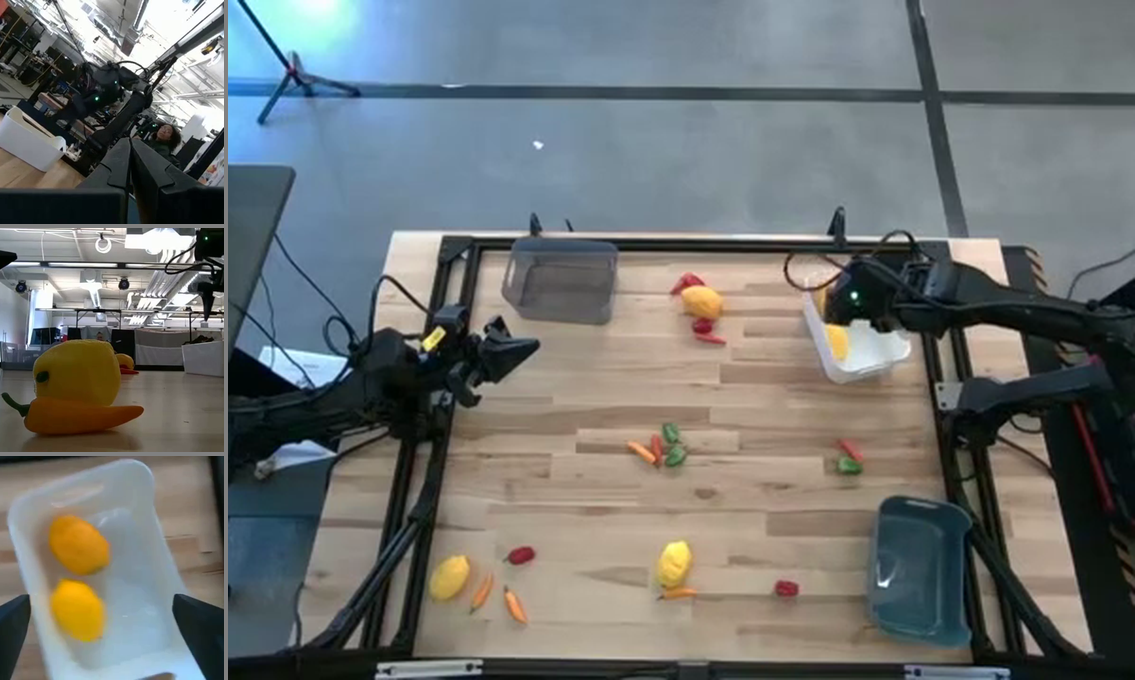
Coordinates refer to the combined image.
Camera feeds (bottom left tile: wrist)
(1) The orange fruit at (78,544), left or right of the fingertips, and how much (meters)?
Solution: left: 0.019 meters
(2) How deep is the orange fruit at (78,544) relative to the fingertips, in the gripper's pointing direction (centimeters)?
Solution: ~10.6 centimeters
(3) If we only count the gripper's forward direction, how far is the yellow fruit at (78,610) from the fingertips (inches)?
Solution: ~3.0 inches
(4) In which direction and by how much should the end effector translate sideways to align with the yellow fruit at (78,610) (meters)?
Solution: left: 0.019 meters
